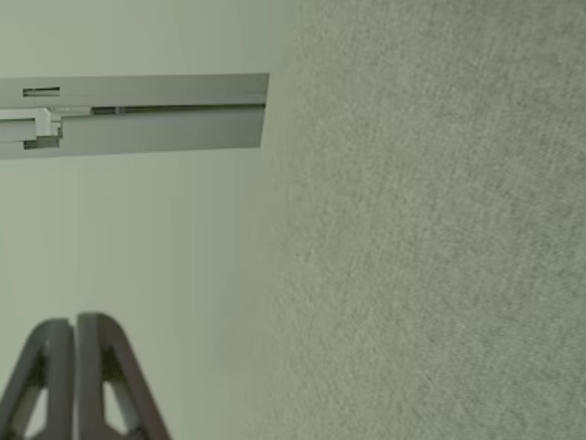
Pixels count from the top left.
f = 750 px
Q1. distance camera pixel 115,278
[cm]
A1. 82.6 cm

Q2. Camera distance of pixel 539,425? [cm]
A2. 21.9 cm

Q3. how about pixel 359,291, is it farther than 14 cm from the camera
True or false?
A3. true

Q4. I'd like the distance from the camera to pixel 380,419. [cm]
A4. 29.4 cm

